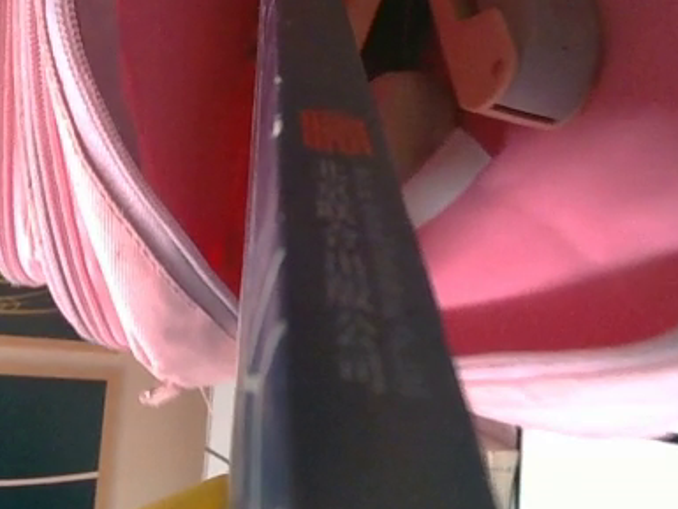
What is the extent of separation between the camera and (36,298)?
30.15 inches

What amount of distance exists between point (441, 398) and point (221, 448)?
731 millimetres

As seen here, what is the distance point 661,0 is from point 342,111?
0.162 m

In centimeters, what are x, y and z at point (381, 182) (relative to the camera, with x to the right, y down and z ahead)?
(0.4, -0.8, 7.3)

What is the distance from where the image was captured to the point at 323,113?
82 millimetres

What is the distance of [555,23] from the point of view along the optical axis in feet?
0.675

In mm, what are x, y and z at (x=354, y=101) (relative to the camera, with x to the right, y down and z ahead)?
(2, -19, 86)

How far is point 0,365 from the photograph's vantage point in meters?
0.742

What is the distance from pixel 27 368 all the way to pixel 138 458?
0.541 feet

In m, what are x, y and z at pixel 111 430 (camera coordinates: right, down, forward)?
(-0.263, 0.204, 0.784)

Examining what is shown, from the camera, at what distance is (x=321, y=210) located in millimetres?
67

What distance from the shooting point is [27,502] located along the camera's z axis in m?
0.738

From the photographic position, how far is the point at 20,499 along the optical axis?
2.412 ft

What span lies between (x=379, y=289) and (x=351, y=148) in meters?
0.022

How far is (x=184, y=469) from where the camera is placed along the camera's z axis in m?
0.812

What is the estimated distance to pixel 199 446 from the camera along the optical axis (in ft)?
2.691

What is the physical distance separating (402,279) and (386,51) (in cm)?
20.2
